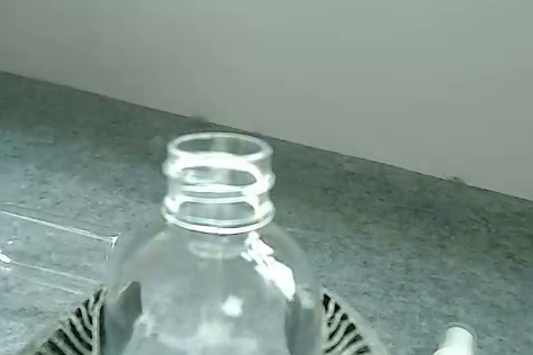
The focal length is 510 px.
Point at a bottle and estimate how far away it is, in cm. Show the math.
Position in the image: (214, 315)
Edges: (107, 297), (319, 297)
Apparent span = 319 - 107 = 212 px
Real span ~ 4.4 cm
Depth = focal length * real span / apparent span = 510 * 4.4 / 212 = 10.6 cm
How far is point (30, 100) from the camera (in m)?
0.558
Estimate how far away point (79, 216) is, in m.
0.373
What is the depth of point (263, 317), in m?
0.099
